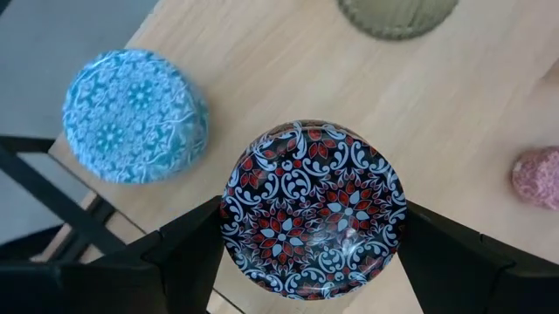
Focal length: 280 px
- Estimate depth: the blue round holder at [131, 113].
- 12.1 cm
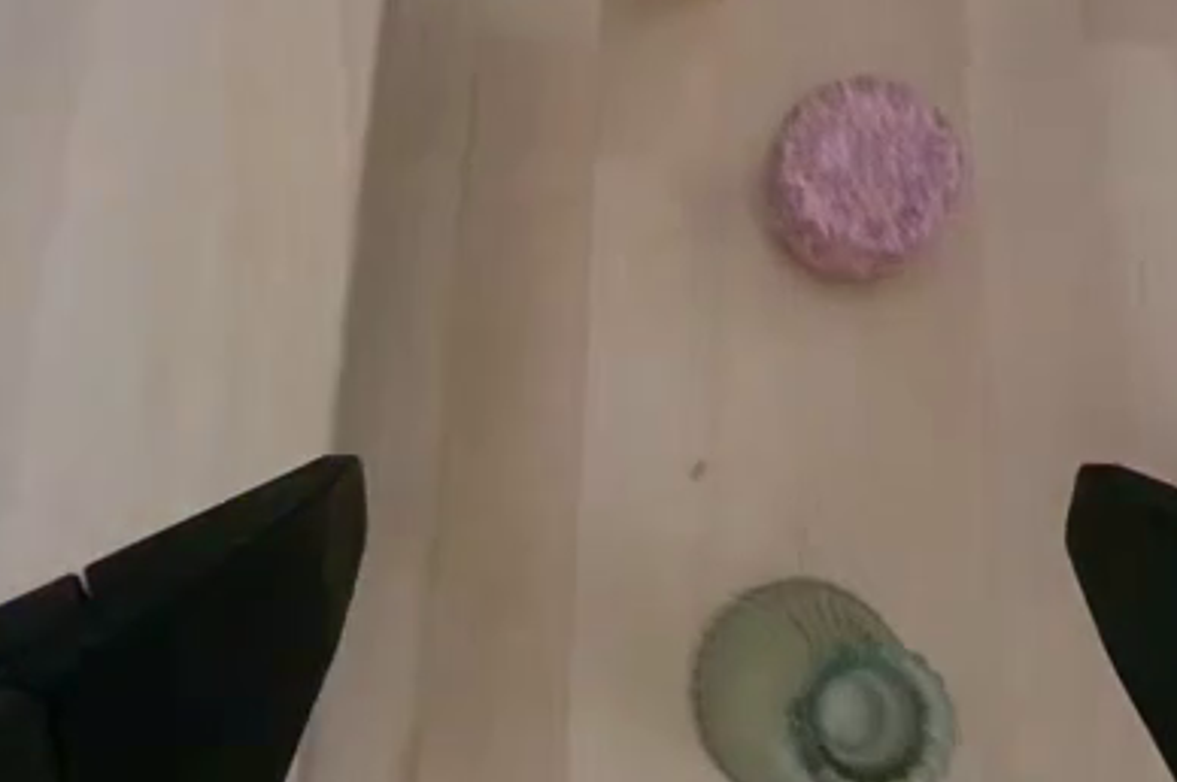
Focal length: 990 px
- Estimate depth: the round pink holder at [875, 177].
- 31.8 cm
